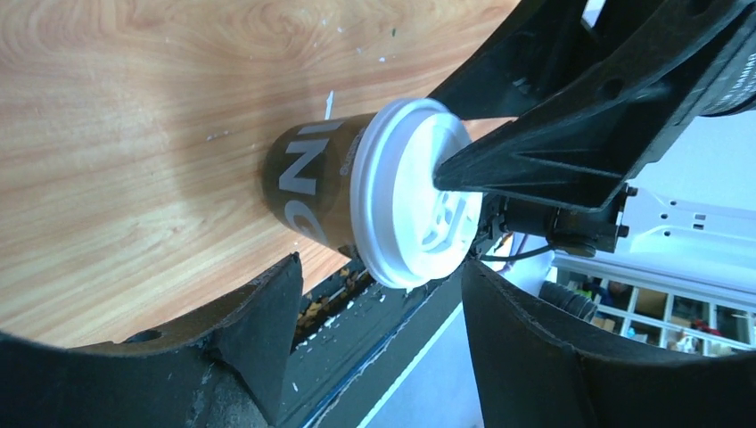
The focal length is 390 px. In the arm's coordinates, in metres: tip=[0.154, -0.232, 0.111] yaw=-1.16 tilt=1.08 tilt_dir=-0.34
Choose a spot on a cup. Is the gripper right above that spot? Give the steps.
Cup: at (350, 192)
Going straight down, the gripper lands at: (233, 224)
Error right in the image ≈ 0.001 m
Error up in the image ≈ 0.026 m
Image right, in the arm's axes = (cos(yaw), sin(yaw)) = (cos(-1.16), sin(-1.16)) = (0.399, -0.917)
Image up, in the arm's axes = (-sin(yaw), cos(yaw)) = (0.917, 0.399)
Move = error right × image right + error up × image up = 0.001 × (0.399, -0.917) + 0.026 × (0.917, 0.399) = (0.024, 0.009) m
New position = tip + move = (0.154, -0.232) + (0.024, 0.009) = (0.178, -0.223) m
Length of the move = √(0.024² + 0.009²) = 0.026 m
Lined up (within 0.02 m)? 0.026 ≥ 0.02, so no
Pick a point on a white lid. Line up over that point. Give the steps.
White lid: at (421, 218)
Going straight down, the gripper lands at: (233, 224)
Error right in the image ≈ 0.028 m
Error up in the image ≈ 0.014 m
Image right, in the arm's axes = (cos(yaw), sin(yaw)) = (cos(-1.16), sin(-1.16)) = (0.399, -0.917)
Image up, in the arm's axes = (-sin(yaw), cos(yaw)) = (0.917, 0.399)
Move = error right × image right + error up × image up = 0.028 × (0.399, -0.917) + 0.014 × (0.917, 0.399) = (0.024, -0.020) m
New position = tip + move = (0.154, -0.232) + (0.024, -0.020) = (0.178, -0.252) m
Length of the move = √(0.024² + (-0.020)²) = 0.031 m
Lined up before moving (within 0.02 m)? 0.031 ≥ 0.02, so no
